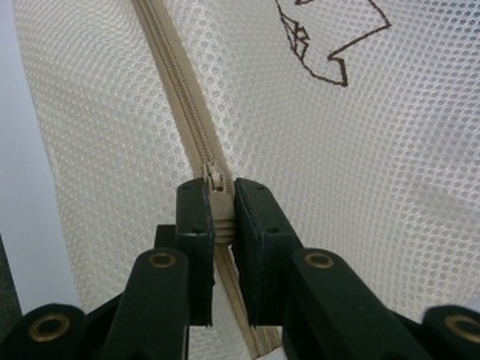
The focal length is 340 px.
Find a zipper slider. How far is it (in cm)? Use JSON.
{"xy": [221, 203], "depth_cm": 9.7}
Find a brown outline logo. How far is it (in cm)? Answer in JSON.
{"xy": [317, 51], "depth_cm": 16.9}
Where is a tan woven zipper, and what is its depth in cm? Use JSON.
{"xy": [192, 116], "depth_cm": 11.7}
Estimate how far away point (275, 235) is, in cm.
7.3
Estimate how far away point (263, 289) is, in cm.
7.5
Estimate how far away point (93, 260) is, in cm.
13.9
